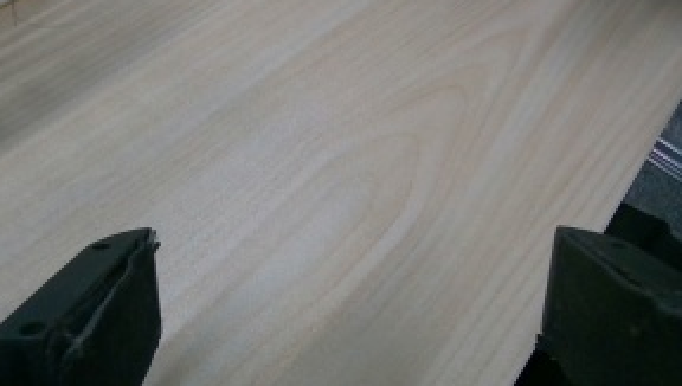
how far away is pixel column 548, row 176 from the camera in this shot Pixel column 548, row 176 sits about 0.166 meters away.
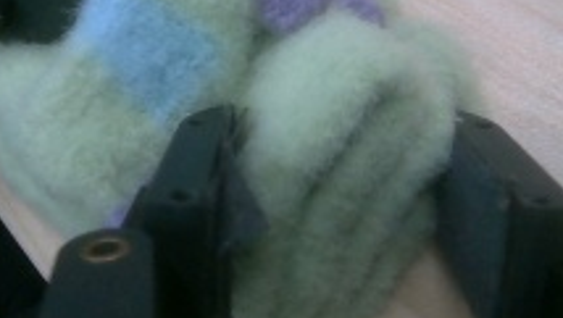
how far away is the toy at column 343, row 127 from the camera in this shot The toy at column 343, row 127 sits about 0.084 meters away.
